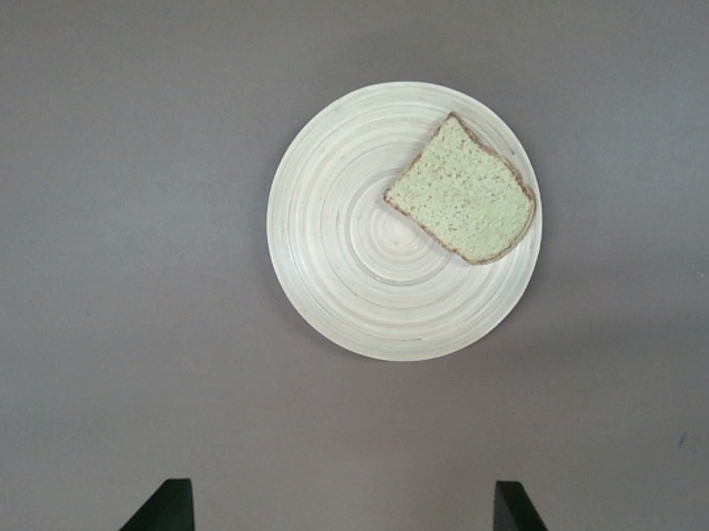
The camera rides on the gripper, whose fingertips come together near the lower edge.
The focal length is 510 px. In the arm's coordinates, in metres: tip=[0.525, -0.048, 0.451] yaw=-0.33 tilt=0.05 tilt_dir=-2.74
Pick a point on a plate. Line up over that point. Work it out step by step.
Plate: pixel (347, 273)
Going straight down, the gripper lands at: (382, 325)
Gap right in the picture ≈ -0.040 m
Gap up in the picture ≈ 0.061 m
Picture right, in the arm's axes = (cos(yaw), sin(yaw)) = (cos(-0.33), sin(-0.33)) = (0.946, -0.324)
Picture up, in the arm's axes = (-sin(yaw), cos(yaw)) = (0.324, 0.946)
Move = gap right × picture right + gap up × picture up = -0.040 × (0.946, -0.324) + 0.061 × (0.324, 0.946) = (-0.018, 0.071) m
New position = tip + move = (0.525, -0.048) + (-0.018, 0.071) = (0.507, 0.023) m
Length of the move = √((-0.018)² + 0.071²) = 0.073 m
Lined up before the move (within 0.02 m)? 0.073 ≥ 0.02, so no
